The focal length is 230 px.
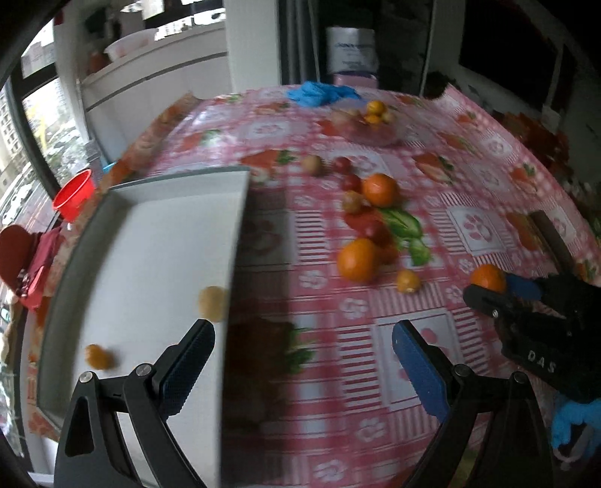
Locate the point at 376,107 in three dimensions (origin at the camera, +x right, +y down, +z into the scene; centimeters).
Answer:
(12.1, -24.7, 31.2)

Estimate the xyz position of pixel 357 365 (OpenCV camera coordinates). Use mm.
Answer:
(39, 78, 150)

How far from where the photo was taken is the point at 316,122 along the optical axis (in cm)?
37.2

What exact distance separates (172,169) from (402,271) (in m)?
0.342

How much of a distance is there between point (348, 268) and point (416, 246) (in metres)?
0.088

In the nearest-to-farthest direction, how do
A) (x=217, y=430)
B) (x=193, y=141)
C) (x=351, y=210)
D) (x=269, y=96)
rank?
(x=217, y=430), (x=351, y=210), (x=193, y=141), (x=269, y=96)

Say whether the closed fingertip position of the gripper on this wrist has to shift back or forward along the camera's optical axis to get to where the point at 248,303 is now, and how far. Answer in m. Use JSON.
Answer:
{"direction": "forward", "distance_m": 0.048}

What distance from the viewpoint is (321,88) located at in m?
0.439

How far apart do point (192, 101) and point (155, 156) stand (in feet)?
0.941

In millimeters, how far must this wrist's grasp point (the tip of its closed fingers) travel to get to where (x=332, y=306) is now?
52

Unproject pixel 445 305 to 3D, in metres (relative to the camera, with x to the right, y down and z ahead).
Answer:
(0.124, 0.043, 0.172)

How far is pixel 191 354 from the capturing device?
0.268 ft

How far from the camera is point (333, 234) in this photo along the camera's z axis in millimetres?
218

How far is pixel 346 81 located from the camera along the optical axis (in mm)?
1030

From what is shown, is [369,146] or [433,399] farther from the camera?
[369,146]

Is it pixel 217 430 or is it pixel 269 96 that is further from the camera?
pixel 269 96

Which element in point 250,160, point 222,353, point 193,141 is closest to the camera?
point 222,353

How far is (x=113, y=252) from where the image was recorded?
8.02 inches

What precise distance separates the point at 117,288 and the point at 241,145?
27.0cm

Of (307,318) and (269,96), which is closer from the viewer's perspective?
(307,318)

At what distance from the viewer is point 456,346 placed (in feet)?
0.494

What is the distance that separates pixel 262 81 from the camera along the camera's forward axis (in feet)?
3.290

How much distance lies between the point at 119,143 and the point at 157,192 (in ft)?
5.480

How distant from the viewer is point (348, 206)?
0.223 metres

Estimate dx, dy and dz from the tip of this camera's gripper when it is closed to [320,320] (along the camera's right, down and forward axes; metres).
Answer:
(0.013, 0.013, 0.040)

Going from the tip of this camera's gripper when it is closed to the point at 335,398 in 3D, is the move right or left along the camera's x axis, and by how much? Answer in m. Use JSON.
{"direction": "right", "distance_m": 0.022}

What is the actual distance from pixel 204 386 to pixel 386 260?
0.598 feet
